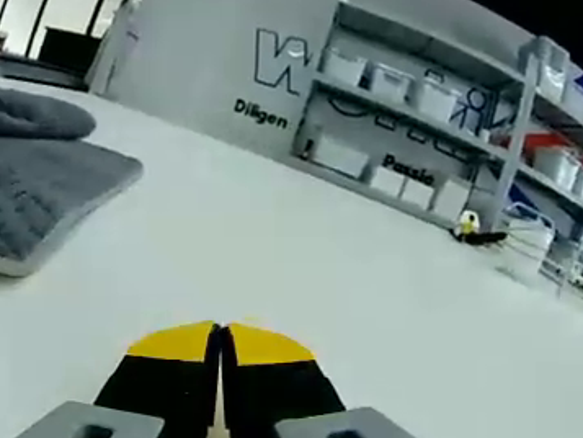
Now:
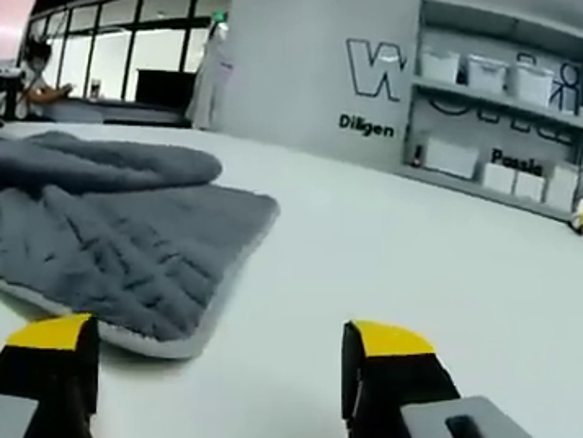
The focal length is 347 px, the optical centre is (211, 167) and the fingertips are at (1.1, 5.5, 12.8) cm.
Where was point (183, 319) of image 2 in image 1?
[19, 244]
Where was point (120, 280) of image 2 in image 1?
out of view
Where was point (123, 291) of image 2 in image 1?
out of view
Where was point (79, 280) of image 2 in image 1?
out of view
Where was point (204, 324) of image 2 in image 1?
[39, 252]
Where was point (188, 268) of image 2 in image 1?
[34, 205]
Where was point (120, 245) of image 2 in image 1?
out of view
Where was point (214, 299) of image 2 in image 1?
[52, 233]
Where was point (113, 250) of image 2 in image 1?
out of view
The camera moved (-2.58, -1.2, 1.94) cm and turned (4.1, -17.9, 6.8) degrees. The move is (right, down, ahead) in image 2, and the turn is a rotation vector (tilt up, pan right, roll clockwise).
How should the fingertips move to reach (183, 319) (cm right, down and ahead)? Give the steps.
Match in image 1: (19, 244)
Lens distortion: significant, but it mostly cancels in the depth
Without the rotation = (19, 244) rotated by (-4.1, 17.9, -6.8) degrees = (151, 275)
Disparity in y = 275 - 319 = -44 px
Pixels from centre = 275 - 167 = 108 px
Depth = (focal length * move down - pixels from centre * move ahead) / disparity = (347 * (-1.2) - 108 * 1.94) / (-44) = (-416.4 - 209.52) / (-44) = -625.92 / (-44) = 14.2 cm
Right of the camera ≈ -1.2 cm
Down from the camera ≈ 6.7 cm
Offset = (right, down, depth) - fingertips = (-1.2, 6.7, 14.2) - (1.1, 5.5, 12.8) = (-2.3, 1.2, 1.4) cm
Between the fingers? maybe
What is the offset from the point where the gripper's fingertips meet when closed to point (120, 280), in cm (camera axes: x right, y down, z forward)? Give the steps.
Match in image 1: out of view, so can't triangulate
Depth ≈ 16.4 cm
Right of the camera ≈ -4.6 cm
Down from the camera ≈ 5.7 cm
Offset = (right, down, depth) - fingertips = (-4.6, 5.7, 16.4) - (1.1, 5.5, 12.8) = (-5.7, 0.2, 3.6) cm
Between the fingers? no
